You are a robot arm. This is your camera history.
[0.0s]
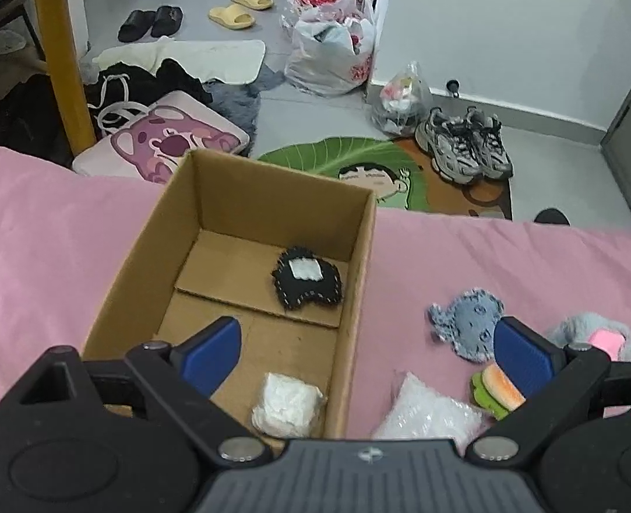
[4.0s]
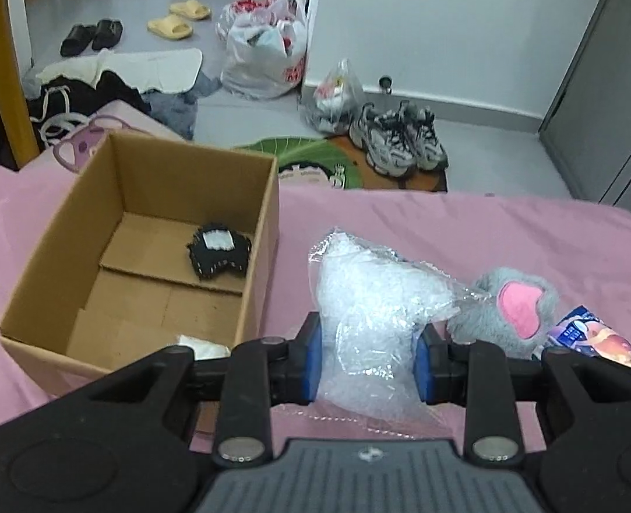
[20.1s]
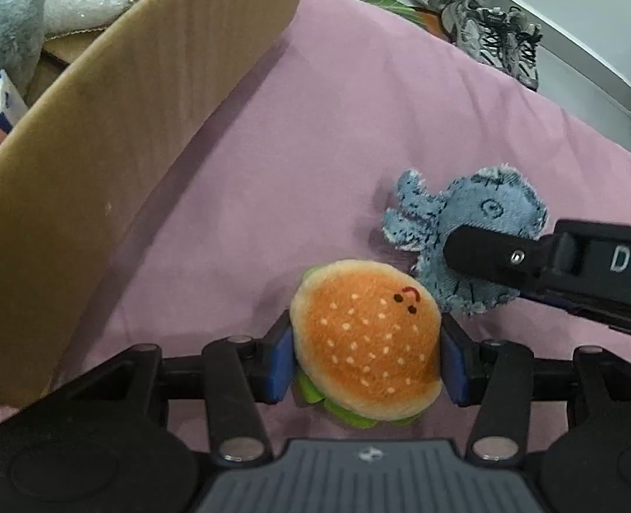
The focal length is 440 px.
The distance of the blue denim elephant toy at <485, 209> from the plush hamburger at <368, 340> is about 2.9 inches.
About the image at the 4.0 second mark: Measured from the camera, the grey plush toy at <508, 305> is 11.9 inches away.
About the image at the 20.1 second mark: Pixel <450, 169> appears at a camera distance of 7.8 inches.
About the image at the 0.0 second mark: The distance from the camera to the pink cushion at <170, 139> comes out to 38.9 inches.
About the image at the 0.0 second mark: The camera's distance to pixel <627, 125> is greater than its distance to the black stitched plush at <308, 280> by 32.5 inches.
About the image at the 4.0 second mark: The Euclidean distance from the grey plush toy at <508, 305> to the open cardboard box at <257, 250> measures 7.4 inches.
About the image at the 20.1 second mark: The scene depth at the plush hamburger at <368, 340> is 4.8 inches.
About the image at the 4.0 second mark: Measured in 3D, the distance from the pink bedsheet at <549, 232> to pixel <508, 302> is 7.4 inches.
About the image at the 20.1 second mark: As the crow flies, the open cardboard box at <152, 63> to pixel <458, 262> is 4.3 inches.
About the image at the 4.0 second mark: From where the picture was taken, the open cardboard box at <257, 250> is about 10.8 inches away.
